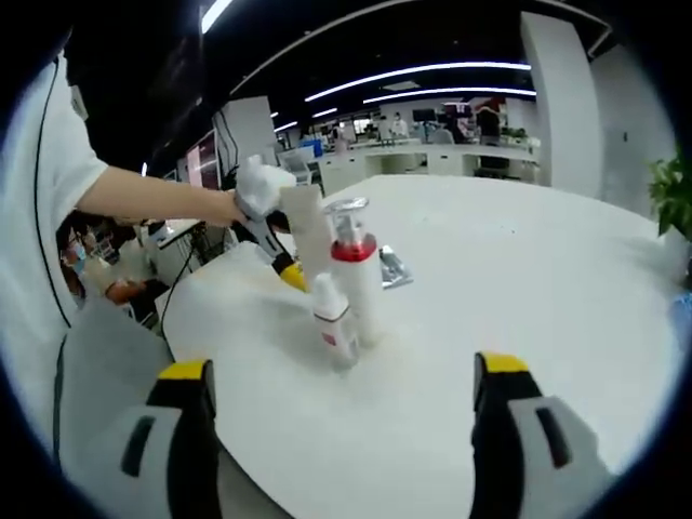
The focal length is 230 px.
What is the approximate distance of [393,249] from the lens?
44.9 cm

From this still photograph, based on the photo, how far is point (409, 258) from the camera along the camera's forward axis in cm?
40.4

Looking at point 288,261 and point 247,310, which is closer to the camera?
point 288,261

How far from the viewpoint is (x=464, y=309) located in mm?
269

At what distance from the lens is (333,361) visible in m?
0.243

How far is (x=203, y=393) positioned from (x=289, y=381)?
18.6cm

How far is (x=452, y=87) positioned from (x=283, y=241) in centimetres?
585.8

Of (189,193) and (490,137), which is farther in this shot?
(490,137)

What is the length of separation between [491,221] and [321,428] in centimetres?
55.2

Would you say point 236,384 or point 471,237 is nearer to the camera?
point 236,384

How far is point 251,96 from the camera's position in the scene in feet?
12.001

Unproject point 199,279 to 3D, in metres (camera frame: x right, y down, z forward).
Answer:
(-0.378, 0.056, 0.505)

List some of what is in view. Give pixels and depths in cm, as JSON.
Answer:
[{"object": "red label", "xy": [329, 340], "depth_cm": 21.3}]

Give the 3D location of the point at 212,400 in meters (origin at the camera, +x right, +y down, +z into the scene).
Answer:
(-0.058, 0.063, 0.073)

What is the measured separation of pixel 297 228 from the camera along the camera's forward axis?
23.9cm

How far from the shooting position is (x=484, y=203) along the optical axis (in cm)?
57.6

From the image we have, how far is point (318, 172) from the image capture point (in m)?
3.321

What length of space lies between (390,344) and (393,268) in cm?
16.1
